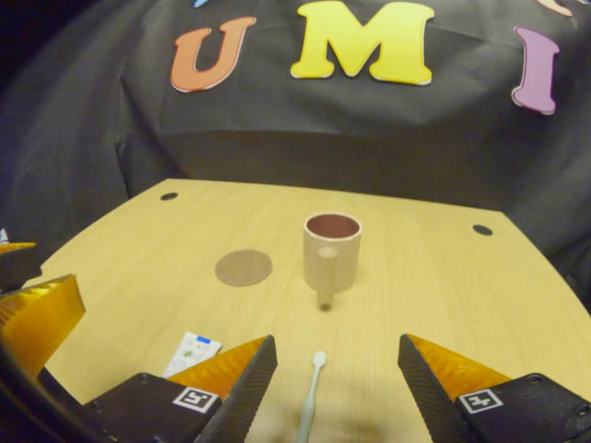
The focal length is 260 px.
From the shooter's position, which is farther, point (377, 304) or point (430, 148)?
point (430, 148)

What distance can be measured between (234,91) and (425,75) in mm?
491

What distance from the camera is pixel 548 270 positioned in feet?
0.964

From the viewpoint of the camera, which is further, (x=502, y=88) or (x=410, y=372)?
(x=502, y=88)

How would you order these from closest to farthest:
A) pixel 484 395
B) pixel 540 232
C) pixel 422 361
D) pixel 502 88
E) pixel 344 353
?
pixel 484 395 < pixel 422 361 < pixel 344 353 < pixel 502 88 < pixel 540 232

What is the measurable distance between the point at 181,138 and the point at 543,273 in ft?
3.250

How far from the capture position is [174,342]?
0.238 metres

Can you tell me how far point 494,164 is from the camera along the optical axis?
47.8cm

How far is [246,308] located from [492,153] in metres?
0.661

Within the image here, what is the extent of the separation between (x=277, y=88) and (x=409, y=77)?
0.329m

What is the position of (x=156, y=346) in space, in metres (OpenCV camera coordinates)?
(-0.174, 0.161, 0.230)

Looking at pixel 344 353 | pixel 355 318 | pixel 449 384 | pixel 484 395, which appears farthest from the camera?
pixel 355 318

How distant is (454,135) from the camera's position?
482 mm

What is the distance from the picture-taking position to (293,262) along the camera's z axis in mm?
380

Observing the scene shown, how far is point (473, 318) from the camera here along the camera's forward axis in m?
0.243

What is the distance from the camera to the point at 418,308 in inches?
10.87

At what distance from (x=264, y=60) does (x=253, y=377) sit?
2.387 feet

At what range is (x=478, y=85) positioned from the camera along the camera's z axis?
390 millimetres

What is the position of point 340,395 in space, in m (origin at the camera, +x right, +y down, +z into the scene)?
(0.034, 0.187, 0.182)

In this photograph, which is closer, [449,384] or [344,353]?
[449,384]

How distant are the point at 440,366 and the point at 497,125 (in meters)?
0.640

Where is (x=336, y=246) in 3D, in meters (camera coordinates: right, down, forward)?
(0.048, 0.033, 0.287)

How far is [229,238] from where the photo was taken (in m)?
0.444
